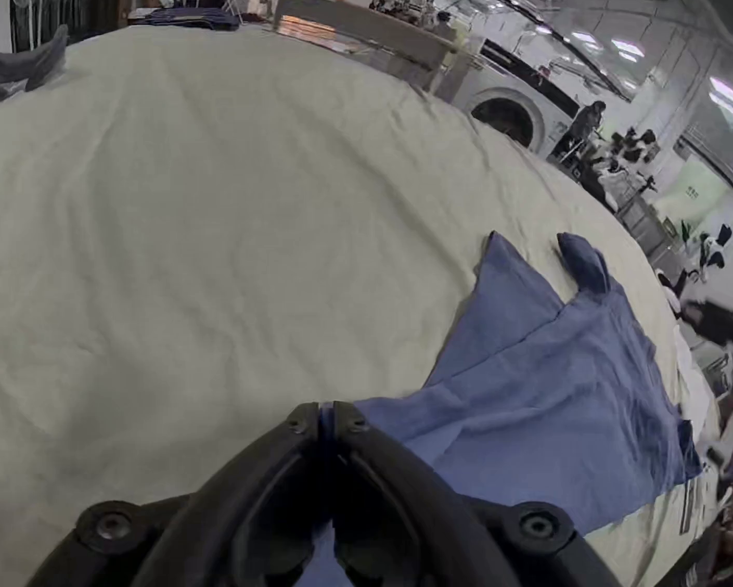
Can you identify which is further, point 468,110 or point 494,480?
point 468,110

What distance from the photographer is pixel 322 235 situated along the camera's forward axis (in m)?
0.22

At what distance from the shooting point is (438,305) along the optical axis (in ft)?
0.76

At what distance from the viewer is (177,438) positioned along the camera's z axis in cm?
11.4

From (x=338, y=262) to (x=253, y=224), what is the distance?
0.07 metres

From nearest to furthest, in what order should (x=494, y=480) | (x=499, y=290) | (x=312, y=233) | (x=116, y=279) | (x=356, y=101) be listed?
1. (x=116, y=279)
2. (x=494, y=480)
3. (x=312, y=233)
4. (x=499, y=290)
5. (x=356, y=101)

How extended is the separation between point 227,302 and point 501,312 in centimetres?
23.0

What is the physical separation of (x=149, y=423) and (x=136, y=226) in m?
0.13

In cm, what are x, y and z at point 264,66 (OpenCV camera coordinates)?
(-16.0, -38.7, 38.3)

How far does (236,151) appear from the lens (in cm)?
22.9

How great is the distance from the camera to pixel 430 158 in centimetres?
38.0

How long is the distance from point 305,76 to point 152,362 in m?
0.50

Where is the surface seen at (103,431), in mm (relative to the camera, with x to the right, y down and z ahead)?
(-126, 73, 97)

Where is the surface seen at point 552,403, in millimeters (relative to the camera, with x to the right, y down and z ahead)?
(158, 92, 211)

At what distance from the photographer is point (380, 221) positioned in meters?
0.25

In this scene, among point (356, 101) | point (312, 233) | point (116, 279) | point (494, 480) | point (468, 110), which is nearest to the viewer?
point (116, 279)

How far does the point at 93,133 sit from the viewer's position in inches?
6.70

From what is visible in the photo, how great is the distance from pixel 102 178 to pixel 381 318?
24.3cm

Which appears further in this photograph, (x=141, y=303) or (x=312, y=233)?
(x=312, y=233)

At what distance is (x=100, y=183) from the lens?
0.501ft

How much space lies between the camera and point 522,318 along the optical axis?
0.27 m

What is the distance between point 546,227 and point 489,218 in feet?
0.55

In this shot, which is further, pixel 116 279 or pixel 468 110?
pixel 468 110
